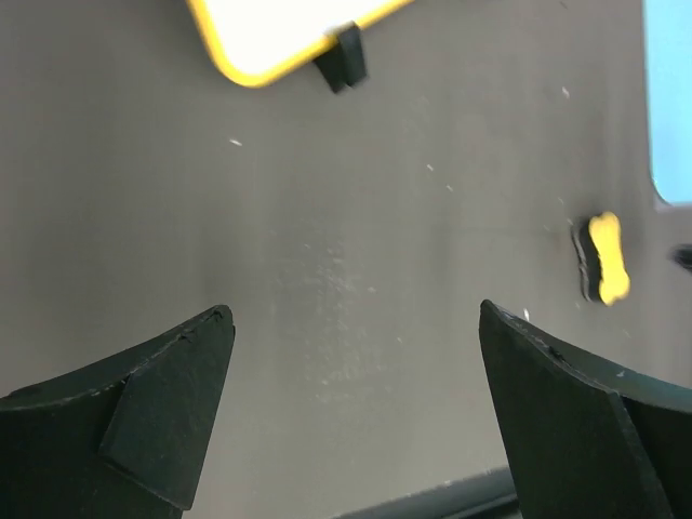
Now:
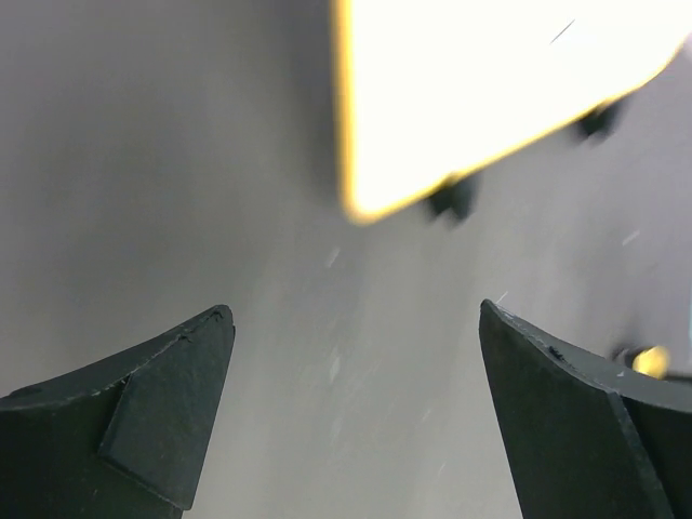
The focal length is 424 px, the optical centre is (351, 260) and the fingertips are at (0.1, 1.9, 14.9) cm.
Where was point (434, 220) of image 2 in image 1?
[331, 87]
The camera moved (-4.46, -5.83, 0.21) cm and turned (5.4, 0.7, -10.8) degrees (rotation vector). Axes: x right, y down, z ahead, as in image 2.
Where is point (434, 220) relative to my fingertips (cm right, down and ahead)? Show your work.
In image 1: (331, 87)
Lens distortion: small
Corrected for the turn = (331, 87) rotated by (-5.4, -0.7, 10.8) degrees = (355, 131)
Parallax in y = 131 − 220 = -89 px
Pixels from centre = 131 − 260 = -129 px
Depth = (focal length × move down − pixels from centre × move ahead) ÷ parallax = (424 × (-5.83) − (-129) × 0.21) ÷ (-89) = (-2471.92 − (-27.09)) ÷ (-89) = -2444.83 ÷ (-89) = 27.5 cm
Right of the camera = (x − centre x) × depth ÷ focal length = (434 − 351) × 27.5 ÷ 424 = 5.4 cm
Down from the camera = (y − centre y) × depth ÷ focal length = (220 − 260) × 27.5 ÷ 424 = -2.6 cm
Offset = (right, down, depth) − fingertips = (5.4, -2.6, 27.5) − (0.1, 1.9, 14.9) = (5.3, -4.5, 12.6) cm
Would closing now pinch that exact spot? no
